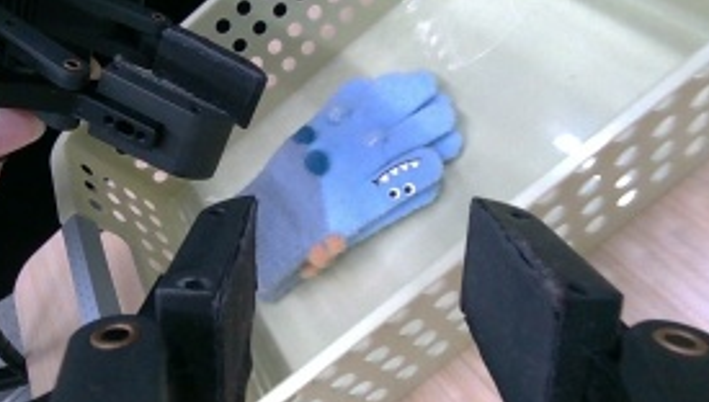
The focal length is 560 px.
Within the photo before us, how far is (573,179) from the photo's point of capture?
172 millimetres

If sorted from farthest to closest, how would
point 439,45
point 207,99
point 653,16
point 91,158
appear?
point 439,45
point 91,158
point 653,16
point 207,99

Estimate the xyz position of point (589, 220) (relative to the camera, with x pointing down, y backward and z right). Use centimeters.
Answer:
(0.7, -20.8, 8.3)

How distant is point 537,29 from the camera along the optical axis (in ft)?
0.976

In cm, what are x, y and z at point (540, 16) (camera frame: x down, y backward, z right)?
(-9.6, -30.0, 9.6)

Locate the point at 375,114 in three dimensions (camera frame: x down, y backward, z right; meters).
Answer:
(-0.045, -0.293, 0.010)

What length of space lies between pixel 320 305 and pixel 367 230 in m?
0.044

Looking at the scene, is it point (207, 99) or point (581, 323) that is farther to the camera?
point (207, 99)

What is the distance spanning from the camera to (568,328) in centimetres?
7.1

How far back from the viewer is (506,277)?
0.086m

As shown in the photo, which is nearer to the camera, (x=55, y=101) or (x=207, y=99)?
(x=55, y=101)

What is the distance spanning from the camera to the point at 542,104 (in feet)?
0.902

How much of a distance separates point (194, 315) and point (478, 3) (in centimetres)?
29.9

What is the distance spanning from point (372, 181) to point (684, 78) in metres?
0.138

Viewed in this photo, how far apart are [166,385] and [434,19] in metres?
0.310

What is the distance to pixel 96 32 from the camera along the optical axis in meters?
0.200

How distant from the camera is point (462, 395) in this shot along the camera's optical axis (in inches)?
9.00

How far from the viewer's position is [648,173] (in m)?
0.208

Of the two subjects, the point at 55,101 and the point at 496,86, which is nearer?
the point at 55,101

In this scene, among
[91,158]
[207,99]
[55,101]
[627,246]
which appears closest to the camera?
[55,101]

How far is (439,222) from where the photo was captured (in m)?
0.269

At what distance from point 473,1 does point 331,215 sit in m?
0.155

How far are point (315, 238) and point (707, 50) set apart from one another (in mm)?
167
